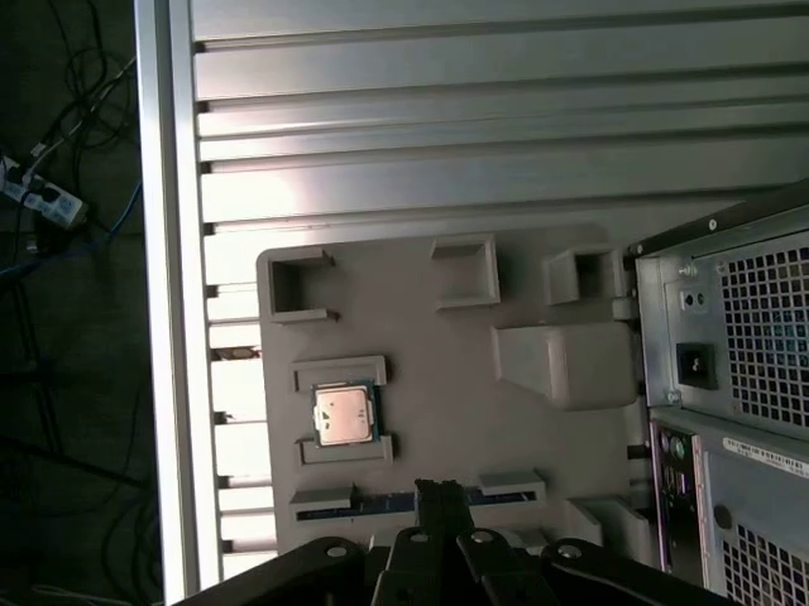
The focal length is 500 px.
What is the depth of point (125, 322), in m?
1.138
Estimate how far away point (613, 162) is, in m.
0.320
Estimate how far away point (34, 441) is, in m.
1.107
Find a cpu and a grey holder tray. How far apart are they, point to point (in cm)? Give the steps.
Cpu: pixel (343, 413), depth ≈ 29.2 cm
Grey holder tray: pixel (506, 429), depth ≈ 30.6 cm
Difference in the image plane ≈ 9.9 cm
Depth difference = 30.6 - 29.2 = 1.4 cm
Straight-line distance = √(difference in the image plane² + depth difference²) = √(9.9² + 1.4²) = 10.0 cm
